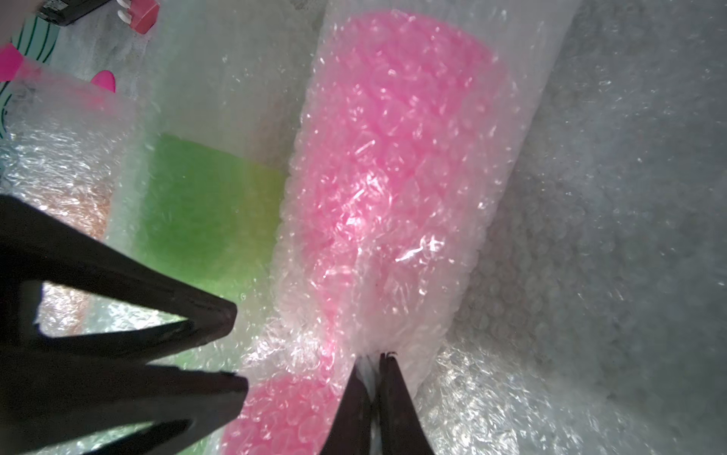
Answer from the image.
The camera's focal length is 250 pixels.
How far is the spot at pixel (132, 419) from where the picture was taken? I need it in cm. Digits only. 7.2
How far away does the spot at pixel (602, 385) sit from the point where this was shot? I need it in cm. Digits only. 12.2
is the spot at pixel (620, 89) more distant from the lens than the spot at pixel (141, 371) Yes
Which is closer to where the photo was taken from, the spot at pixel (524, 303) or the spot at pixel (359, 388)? spot at pixel (359, 388)
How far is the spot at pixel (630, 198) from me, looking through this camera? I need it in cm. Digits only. 12.7
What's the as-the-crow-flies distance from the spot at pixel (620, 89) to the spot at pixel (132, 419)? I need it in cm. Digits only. 24.1
